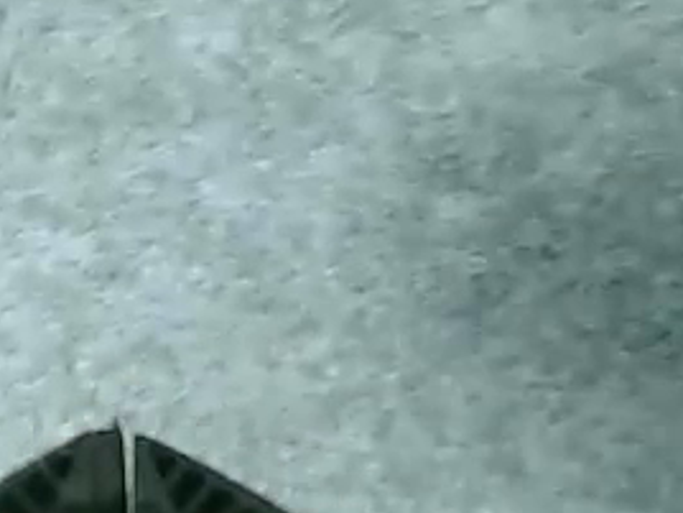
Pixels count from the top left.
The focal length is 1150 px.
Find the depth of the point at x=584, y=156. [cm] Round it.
19
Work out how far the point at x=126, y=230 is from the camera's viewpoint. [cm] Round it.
20
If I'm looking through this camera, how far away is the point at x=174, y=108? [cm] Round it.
20
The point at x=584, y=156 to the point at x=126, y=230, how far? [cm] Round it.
8
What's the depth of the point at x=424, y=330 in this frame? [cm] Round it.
19
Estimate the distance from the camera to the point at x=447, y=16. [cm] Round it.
19
